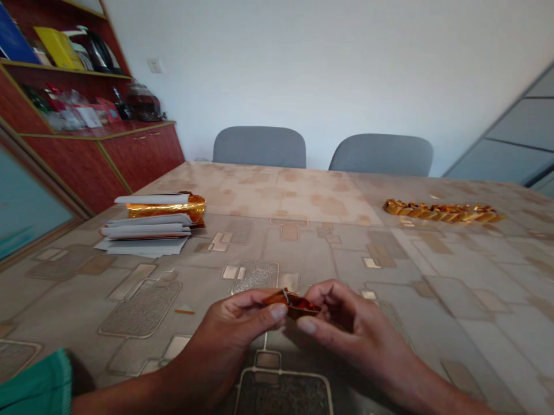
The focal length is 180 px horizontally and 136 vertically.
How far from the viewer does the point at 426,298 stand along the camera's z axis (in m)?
0.280

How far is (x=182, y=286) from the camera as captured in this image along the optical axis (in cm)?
26.6

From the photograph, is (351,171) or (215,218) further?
(351,171)

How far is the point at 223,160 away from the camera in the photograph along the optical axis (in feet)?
2.459

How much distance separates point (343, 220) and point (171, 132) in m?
1.696

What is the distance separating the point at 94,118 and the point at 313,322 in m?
1.698

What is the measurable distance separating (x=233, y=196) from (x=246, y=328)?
393mm

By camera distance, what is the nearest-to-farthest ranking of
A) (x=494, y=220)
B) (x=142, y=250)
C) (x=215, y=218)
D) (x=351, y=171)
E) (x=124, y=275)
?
(x=124, y=275)
(x=142, y=250)
(x=215, y=218)
(x=494, y=220)
(x=351, y=171)

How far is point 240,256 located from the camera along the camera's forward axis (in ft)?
1.055

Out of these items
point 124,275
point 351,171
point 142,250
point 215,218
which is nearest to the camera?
point 124,275

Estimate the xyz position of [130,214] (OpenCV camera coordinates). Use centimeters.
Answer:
(-30.8, 1.9, 37.5)

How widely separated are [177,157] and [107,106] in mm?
581

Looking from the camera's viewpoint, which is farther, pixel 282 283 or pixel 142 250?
pixel 142 250

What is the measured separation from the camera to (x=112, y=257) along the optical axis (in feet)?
0.983

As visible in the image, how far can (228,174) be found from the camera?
62.8 cm

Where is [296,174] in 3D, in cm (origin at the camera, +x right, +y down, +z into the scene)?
(7.1, -16.6, 67.4)

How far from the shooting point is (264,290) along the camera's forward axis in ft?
0.687

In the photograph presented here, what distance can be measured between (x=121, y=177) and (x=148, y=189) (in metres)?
0.852

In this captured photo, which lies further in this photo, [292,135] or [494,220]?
[292,135]

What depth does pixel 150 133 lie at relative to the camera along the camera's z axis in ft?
4.120

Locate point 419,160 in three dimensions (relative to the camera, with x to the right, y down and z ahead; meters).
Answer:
(0.593, -0.260, 0.768)

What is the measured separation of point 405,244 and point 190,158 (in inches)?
71.64

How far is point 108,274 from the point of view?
0.896 ft
